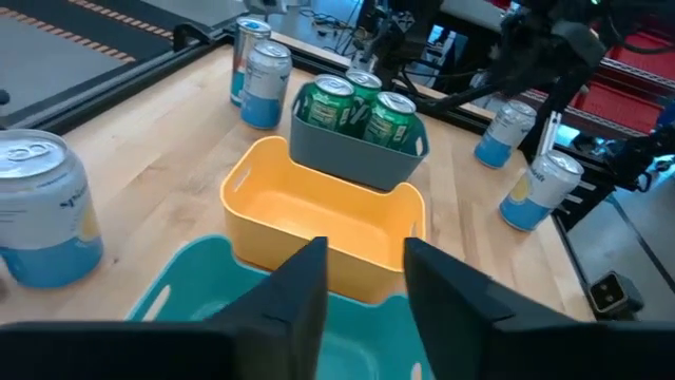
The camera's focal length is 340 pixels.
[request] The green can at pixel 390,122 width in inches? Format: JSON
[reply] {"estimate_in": 2.3}
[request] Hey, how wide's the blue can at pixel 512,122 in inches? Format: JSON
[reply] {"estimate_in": 2.6}
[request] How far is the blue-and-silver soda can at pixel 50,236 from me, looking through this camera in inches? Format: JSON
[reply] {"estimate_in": 9.9}
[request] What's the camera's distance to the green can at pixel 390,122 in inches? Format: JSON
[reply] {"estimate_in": 18.1}
